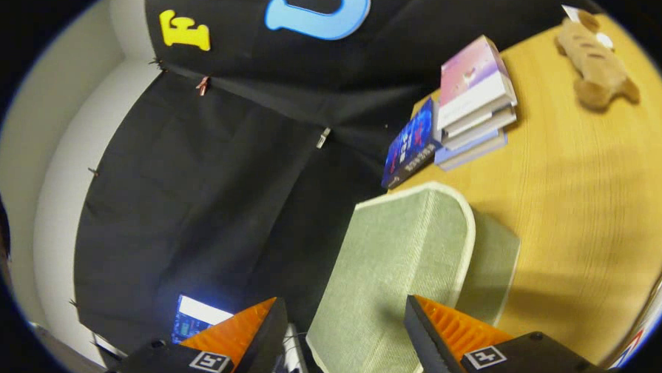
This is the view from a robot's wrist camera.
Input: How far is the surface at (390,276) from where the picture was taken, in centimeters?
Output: 21.2 centimeters
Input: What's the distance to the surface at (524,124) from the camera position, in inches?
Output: 12.2 inches
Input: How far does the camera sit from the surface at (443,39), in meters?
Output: 0.520 meters
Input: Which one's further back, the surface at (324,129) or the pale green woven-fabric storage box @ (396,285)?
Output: The surface at (324,129)
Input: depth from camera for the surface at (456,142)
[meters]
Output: 0.414 meters
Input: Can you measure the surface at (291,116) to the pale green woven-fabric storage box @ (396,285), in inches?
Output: 43.8 inches
